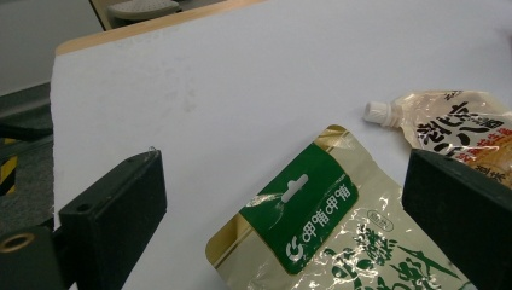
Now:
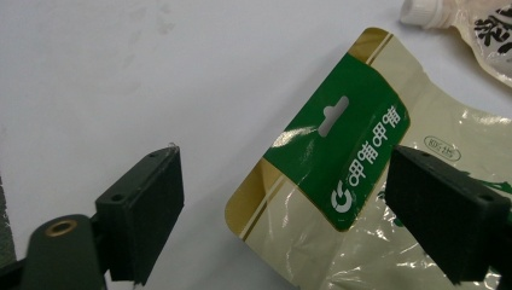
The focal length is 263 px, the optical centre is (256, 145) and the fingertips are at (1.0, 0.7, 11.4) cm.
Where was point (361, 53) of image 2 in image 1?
[323, 143]
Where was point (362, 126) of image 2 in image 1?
[318, 197]
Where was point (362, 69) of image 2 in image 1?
[322, 155]
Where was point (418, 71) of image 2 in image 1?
[367, 160]
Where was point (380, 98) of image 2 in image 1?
[334, 178]
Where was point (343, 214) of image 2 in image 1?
[295, 262]
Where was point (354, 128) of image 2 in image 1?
[311, 198]
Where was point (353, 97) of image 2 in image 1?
[311, 175]
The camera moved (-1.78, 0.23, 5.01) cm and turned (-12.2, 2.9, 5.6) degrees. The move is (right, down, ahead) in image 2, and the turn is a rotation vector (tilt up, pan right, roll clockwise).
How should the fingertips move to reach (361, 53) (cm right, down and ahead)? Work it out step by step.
Same point in image 1: (323, 143)
Lens distortion: small
Corrected for the turn = (323, 143) rotated by (12.2, -2.9, -5.6) degrees = (307, 80)
Disparity in x = 307 - 361 = -54 px
Pixels from centre = 307 - 256 = 51 px
Depth = (focal length * move right - pixels from centre * move ahead) / disparity = (263 * (-1.78) - 51 * 5.01) / (-54) = (-468.14 - 255.51) / (-54) = -723.65 / (-54) = 13.4 cm
Right of the camera = (x - centre x) * depth / focal length = (361 - 256) * 13.4 / 263 = 5.3 cm
Down from the camera = (y - centre y) * depth / focal length = (53 - 145) * 13.4 / 263 = -4.7 cm
Offset = (right, down, depth) - fingertips = (5.3, -4.7, 13.4) - (1.0, 0.7, 11.4) = (4.3, -5.4, 2.0) cm
If I closed now, would that point be between the fingertips? no
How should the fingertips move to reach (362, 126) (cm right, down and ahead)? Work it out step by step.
Same point in image 1: (318, 197)
Lens distortion: small
Corrected for the turn = (318, 197) rotated by (12.2, -2.9, -5.6) degrees = (305, 135)
Disparity in x = 305 - 362 = -57 px
Pixels from centre = 305 - 256 = 49 px
Depth = (focal length * move right - pixels from centre * move ahead) / disparity = (263 * (-1.78) - 49 * 5.01) / (-57) = (-468.14 - 245.49) / (-57) = -713.63 / (-57) = 12.5 cm
Right of the camera = (x - centre x) * depth / focal length = (362 - 256) * 12.5 / 263 = 5.0 cm
Down from the camera = (y - centre y) * depth / focal length = (126 - 145) * 12.5 / 263 = -0.9 cm
Offset = (right, down, depth) - fingertips = (5.0, -0.9, 12.5) - (1.0, 0.7, 11.4) = (4.0, -1.6, 1.1) cm
If I closed now, would that point be between the fingertips? no
